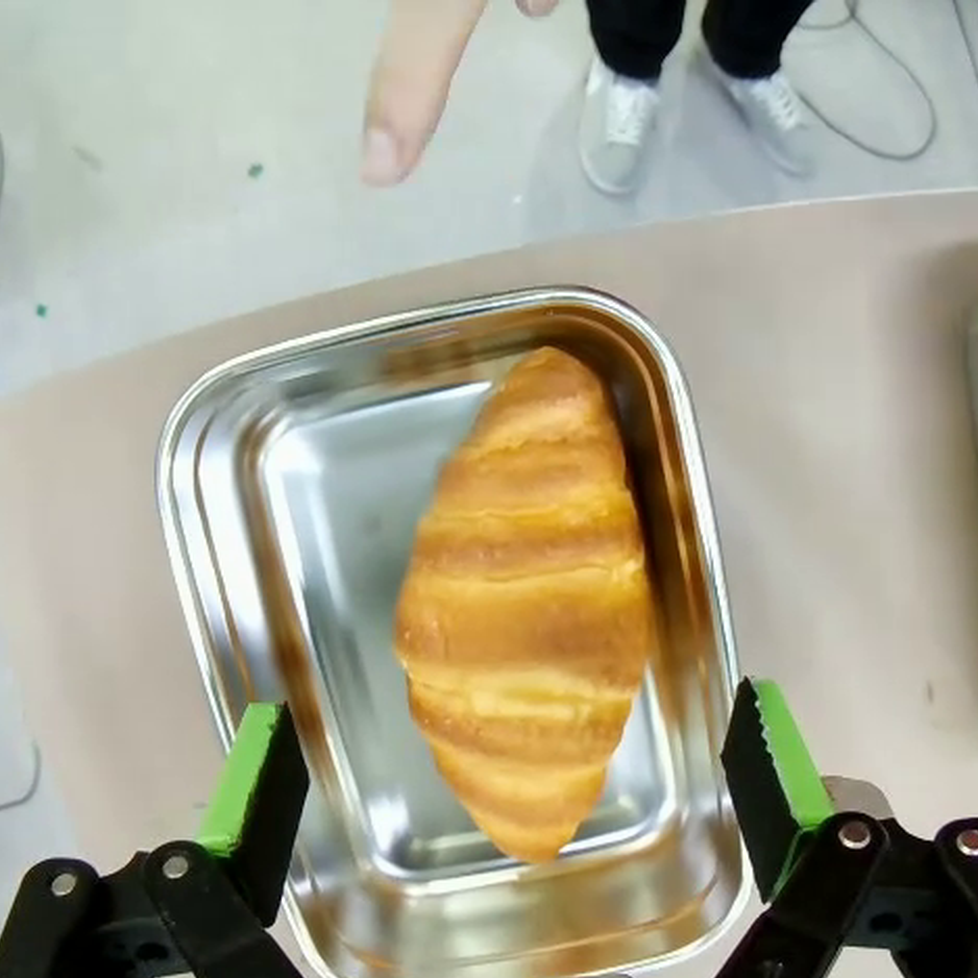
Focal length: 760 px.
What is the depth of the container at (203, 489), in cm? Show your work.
True span: about 13.0 cm
Edges: (208, 705), (728, 601)
Span in the image = sqrt((728 - 208)^2 + (705 - 601)^2) = 530 px
Distance from the camera = focal length * true span / span in the image = 760 * 13.0 / 530 = 18.6 cm
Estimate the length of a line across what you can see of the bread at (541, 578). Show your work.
True span: about 11.5 cm
Edges: (455, 795), (610, 406)
Span in the image = sqrt((610 - 455)^2 + (795 - 406)^2) = 419 px
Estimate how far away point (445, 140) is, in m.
1.065
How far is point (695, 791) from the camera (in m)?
0.216
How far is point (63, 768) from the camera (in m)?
0.242
